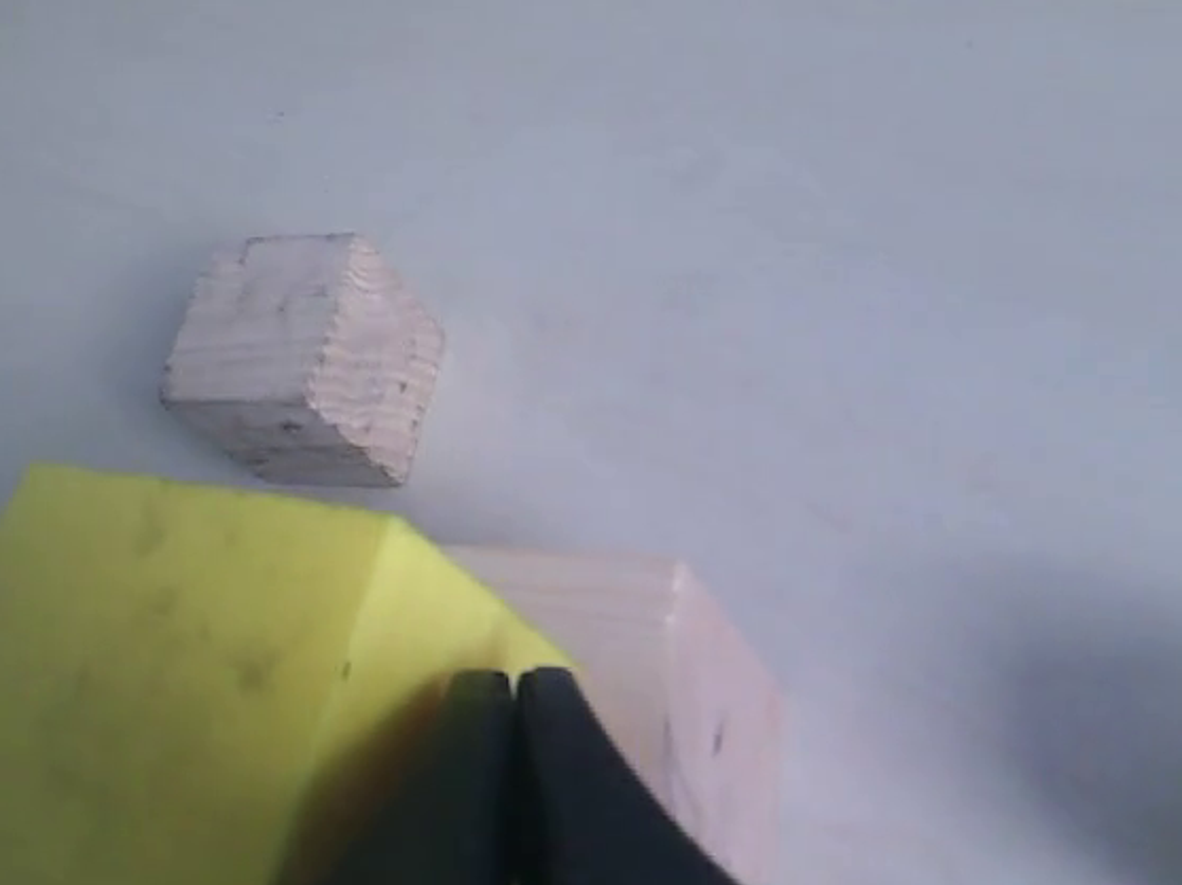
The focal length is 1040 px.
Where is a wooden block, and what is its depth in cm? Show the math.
Location: (303, 360)
Edges: (184, 321), (430, 392)
Size in the image = sqrt((430 - 184)^2 + (392 - 321)^2) = 256 px
True size: about 6.9 cm
Distance = focal length * true size / size in the image = 1040 * 6.9 / 256 = 28.0 cm
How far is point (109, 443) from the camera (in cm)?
35.2
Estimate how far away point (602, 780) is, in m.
0.09
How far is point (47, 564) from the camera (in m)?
0.13
